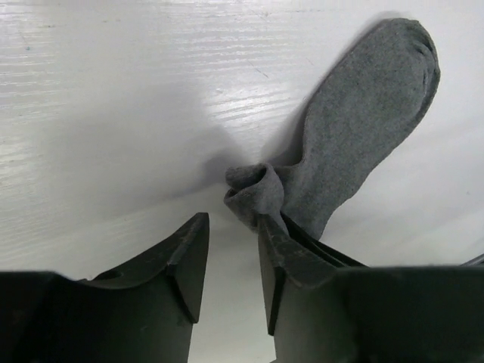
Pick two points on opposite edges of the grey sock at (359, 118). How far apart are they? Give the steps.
True size ≈ 16.5 cm
Opposite edges: (249, 226), (434, 46)
Size in pixels = sqrt((434 - 249)^2 + (226 - 46)^2) = 258 px
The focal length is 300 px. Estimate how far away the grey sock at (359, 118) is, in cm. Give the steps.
Depth = focal length * true size / size in pixels = 300 * 16.5 / 258 = 19.2 cm
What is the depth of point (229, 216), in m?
0.19
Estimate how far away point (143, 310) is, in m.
0.06
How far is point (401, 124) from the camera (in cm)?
20.8
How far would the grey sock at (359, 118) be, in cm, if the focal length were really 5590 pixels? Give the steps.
Depth = focal length * true size / size in pixels = 5590 * 16.5 / 258 = 357.5 cm
